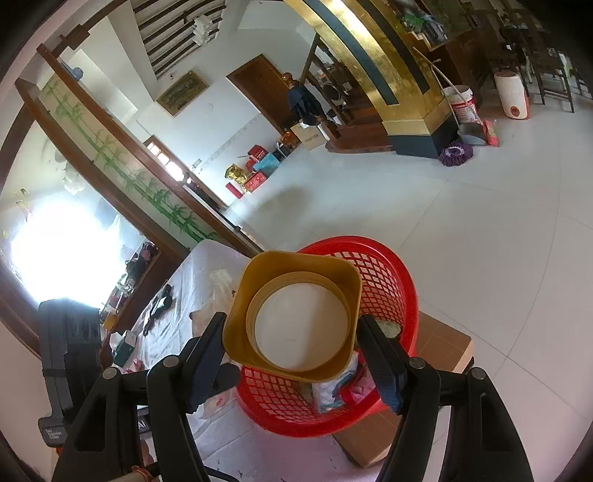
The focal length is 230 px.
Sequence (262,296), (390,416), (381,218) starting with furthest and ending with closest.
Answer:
(381,218), (390,416), (262,296)

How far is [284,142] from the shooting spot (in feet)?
13.30

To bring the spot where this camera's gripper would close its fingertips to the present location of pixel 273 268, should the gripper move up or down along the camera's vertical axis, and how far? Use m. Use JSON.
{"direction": "up", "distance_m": 0.029}

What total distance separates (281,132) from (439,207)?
402.6cm

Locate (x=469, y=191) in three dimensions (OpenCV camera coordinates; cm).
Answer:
(106.2, -38.4, 102.2)

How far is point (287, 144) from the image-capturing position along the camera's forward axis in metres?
4.08

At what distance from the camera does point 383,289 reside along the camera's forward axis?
23.8 centimetres

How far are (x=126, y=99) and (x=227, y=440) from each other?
4.06 metres

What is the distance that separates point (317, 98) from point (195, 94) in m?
2.56

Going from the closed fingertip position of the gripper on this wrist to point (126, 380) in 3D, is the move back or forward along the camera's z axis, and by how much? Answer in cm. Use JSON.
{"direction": "back", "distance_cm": 6.6}

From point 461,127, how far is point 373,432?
2019 millimetres

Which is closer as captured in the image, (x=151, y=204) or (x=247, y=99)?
(x=151, y=204)

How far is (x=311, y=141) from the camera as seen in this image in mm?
3201

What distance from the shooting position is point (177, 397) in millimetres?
60

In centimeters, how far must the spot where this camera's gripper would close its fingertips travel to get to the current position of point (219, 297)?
35.4

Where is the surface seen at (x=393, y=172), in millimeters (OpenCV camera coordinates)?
(827, -682, 1640)

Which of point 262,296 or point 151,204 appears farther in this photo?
point 151,204

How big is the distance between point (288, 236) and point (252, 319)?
6.572ft

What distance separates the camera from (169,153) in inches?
139.77

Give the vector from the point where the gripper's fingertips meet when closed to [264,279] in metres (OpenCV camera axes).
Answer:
(-0.017, -0.023, 0.001)

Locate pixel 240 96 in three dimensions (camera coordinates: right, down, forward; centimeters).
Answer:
(-104.4, -321.1, 369.2)

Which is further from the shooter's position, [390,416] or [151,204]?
[151,204]

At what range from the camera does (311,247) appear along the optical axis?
283 mm

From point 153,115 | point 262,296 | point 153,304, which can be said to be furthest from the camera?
point 153,115

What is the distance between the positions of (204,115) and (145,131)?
1221 millimetres

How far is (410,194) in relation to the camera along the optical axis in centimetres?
136.4

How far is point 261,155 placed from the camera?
397.2cm
